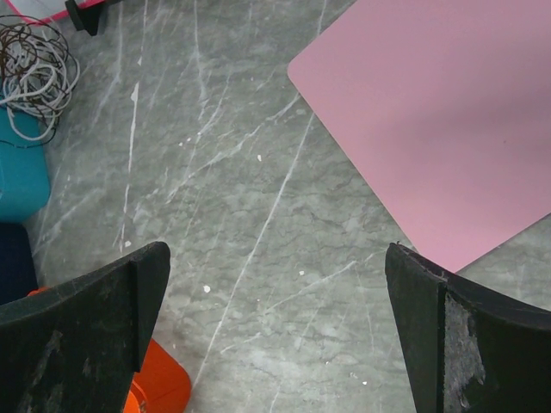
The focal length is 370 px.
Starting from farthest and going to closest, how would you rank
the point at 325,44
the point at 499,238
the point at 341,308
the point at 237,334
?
the point at 237,334
the point at 325,44
the point at 341,308
the point at 499,238

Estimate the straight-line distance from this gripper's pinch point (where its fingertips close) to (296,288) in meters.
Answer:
0.170

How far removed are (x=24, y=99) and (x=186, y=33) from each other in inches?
8.55

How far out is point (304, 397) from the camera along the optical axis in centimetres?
30.0

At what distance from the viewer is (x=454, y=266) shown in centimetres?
25.4

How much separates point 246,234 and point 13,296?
304 mm

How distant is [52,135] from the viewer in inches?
18.81

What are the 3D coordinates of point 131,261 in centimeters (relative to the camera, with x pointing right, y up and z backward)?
(-4.7, -1.8, -12.3)

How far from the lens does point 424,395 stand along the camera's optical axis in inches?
4.15

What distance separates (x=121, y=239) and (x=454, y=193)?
0.330m

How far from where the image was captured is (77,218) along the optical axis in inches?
17.43

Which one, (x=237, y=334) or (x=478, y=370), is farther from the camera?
(x=237, y=334)

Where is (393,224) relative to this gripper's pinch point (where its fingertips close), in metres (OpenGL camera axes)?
(0.089, 0.005, -0.129)

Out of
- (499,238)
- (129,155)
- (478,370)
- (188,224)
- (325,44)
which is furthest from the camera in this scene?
(129,155)

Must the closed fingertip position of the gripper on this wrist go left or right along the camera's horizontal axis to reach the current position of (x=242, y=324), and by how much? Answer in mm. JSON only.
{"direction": "left", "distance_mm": 29}

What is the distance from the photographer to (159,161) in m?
0.391

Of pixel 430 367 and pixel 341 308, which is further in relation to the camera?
pixel 341 308

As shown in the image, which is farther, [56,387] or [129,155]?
[129,155]

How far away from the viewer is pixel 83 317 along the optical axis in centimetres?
9.1

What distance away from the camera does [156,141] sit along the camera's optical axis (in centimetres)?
39.5

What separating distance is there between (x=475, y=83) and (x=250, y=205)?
202mm

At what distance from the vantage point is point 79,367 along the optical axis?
0.292 feet

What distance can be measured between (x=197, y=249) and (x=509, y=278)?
0.259 metres

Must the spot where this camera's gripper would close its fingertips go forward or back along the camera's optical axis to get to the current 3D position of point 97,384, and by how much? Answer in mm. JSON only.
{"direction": "back", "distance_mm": 52}

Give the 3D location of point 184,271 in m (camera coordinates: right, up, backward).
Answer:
(-0.088, -0.063, -0.366)

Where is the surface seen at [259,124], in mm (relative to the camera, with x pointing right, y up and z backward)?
(-14, 74, -339)

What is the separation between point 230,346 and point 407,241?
0.182m
